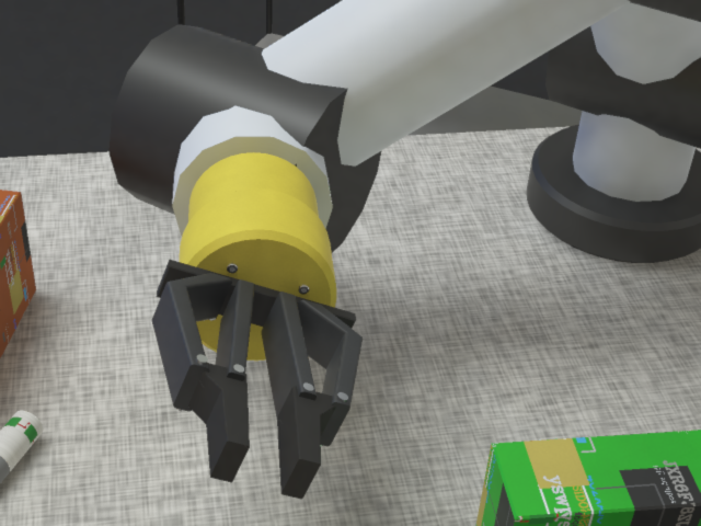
> Which lies at a shorter distance from the camera: the point at (573, 198) or the point at (216, 415)? Use a full sentence.
Measured from the camera, the closer of the point at (573, 198) and the point at (216, 415) is the point at (216, 415).
> How far is the point at (560, 174) from me, looking through this camera? Use a full sentence.
In camera coordinates, the point at (560, 174) has a depth of 31.8 inches.
> Give the depth of the point at (566, 122) relative to the camera. Use a full sentence.
Seen from the camera, the point at (566, 122) lies at a depth of 66.4 inches.
